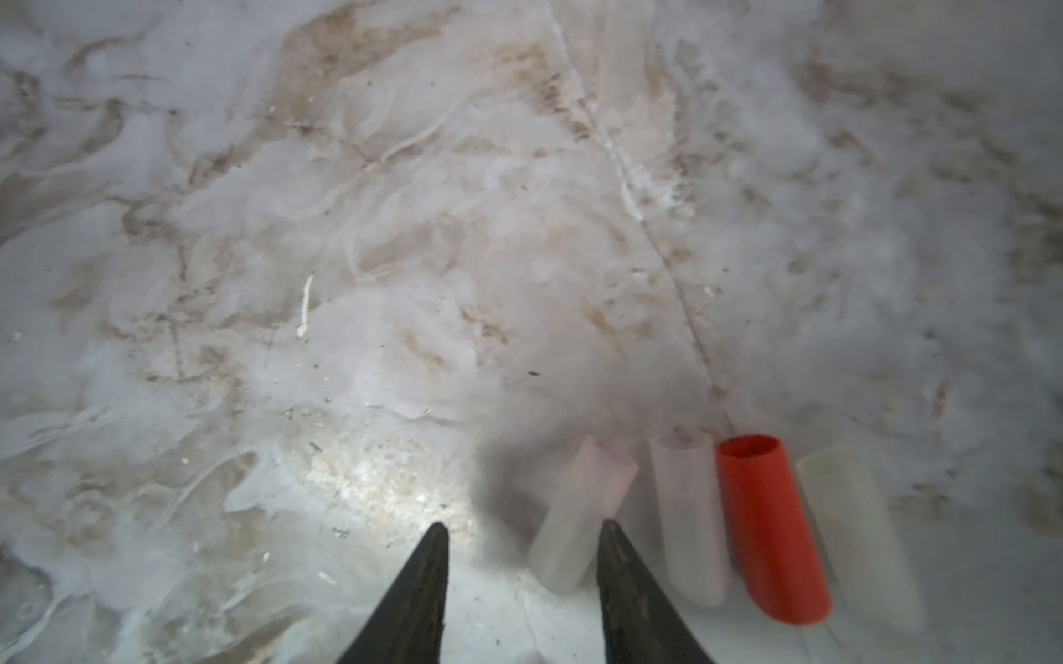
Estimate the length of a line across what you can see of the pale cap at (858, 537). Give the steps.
Physical span ≈ 4.8 cm
Endpoints: (825, 450), (894, 630)
Span in pixels = √((894 − 825)² + (630 − 450)²) = 193 px
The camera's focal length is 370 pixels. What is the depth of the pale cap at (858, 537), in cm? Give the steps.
Depth = focal length × physical span / span in pixels = 370 × 4.8 / 193 = 9.2 cm
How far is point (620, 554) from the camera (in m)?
0.080
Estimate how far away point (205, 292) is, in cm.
12.0
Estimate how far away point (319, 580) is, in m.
0.118
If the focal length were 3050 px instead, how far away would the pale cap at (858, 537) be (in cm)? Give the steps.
Depth = focal length × physical span / span in pixels = 3050 × 4.8 / 193 = 75.9 cm
